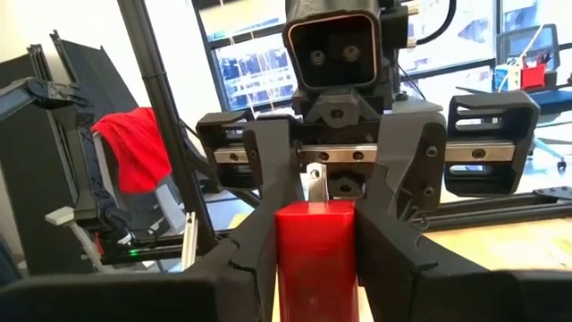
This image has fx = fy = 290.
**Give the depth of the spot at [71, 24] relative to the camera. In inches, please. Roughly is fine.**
84 inches

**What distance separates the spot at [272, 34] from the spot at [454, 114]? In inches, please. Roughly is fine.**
129 inches

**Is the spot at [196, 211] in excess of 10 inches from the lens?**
yes

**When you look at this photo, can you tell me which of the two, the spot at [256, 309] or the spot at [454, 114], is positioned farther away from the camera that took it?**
the spot at [454, 114]

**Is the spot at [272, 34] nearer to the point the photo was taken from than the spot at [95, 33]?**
no

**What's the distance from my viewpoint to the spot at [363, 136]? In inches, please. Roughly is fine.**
7 inches

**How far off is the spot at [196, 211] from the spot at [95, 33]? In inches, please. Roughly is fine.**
96 inches

